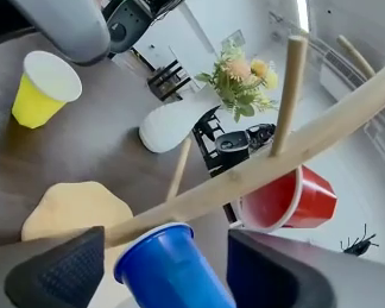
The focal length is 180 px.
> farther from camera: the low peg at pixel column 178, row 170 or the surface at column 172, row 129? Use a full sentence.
Out of the low peg at pixel column 178, row 170 and the surface at column 172, row 129, the one further from the camera is the surface at column 172, row 129.
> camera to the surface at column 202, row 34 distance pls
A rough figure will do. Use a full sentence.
From the lens, the surface at column 202, row 34 is about 335 cm away.
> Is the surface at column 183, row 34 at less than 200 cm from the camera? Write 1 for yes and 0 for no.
0
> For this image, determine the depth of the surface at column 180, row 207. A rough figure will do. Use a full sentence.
In camera coordinates, the surface at column 180, row 207 has a depth of 13 cm.
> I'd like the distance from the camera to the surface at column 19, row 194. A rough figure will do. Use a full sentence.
In this image, the depth of the surface at column 19, row 194 is roughly 13 cm.
